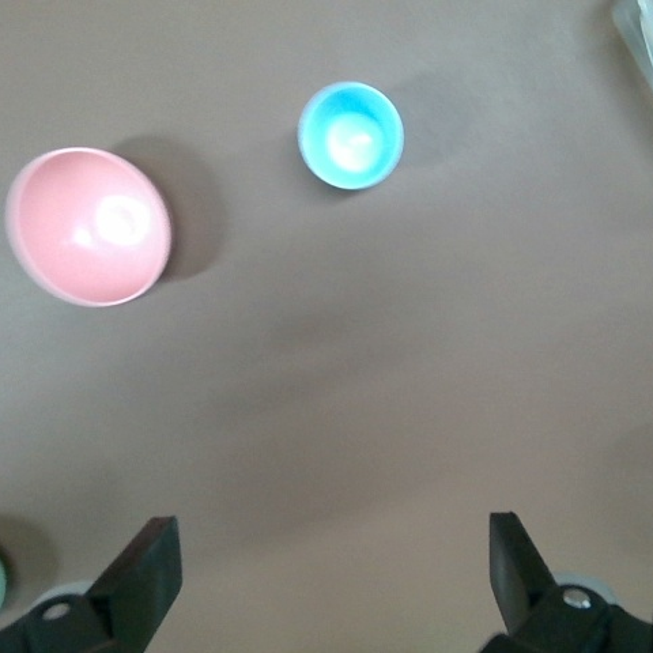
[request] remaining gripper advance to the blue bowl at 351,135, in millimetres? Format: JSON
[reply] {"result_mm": 329}
